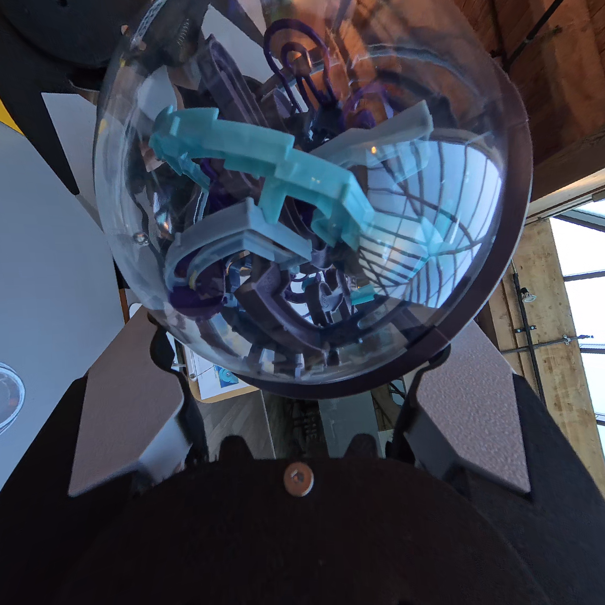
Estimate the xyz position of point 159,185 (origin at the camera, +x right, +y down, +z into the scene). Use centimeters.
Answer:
(-5.0, -4.1, 8.9)

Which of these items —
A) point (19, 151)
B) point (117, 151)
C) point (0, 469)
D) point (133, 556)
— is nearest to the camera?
point (133, 556)

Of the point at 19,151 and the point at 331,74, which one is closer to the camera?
the point at 331,74

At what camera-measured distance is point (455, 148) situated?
0.076m

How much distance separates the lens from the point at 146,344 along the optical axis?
0.292 feet

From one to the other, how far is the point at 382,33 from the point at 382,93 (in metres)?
0.019

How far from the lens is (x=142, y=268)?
9.5 centimetres

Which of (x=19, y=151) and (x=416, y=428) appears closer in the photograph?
(x=416, y=428)

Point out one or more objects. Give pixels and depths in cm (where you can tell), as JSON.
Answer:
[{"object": "clear dome", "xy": [8, 396]}, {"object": "steel ball", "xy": [141, 238], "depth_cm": 9.3}, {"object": "maze ball", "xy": [294, 203]}, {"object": "white tabletop", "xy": [49, 262], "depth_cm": 46.8}]

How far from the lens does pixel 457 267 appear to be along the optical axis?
0.263 feet

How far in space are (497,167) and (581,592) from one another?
0.096 m

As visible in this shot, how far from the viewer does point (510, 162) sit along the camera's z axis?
0.078 metres

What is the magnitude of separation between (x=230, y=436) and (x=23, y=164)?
690 millimetres

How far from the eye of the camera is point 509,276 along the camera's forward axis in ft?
9.548

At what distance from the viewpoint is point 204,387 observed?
24.25 inches

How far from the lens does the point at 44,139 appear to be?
112 millimetres

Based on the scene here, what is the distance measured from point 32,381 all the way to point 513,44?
3.901 m

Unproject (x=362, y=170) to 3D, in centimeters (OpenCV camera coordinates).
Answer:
(1.8, -3.9, 7.5)
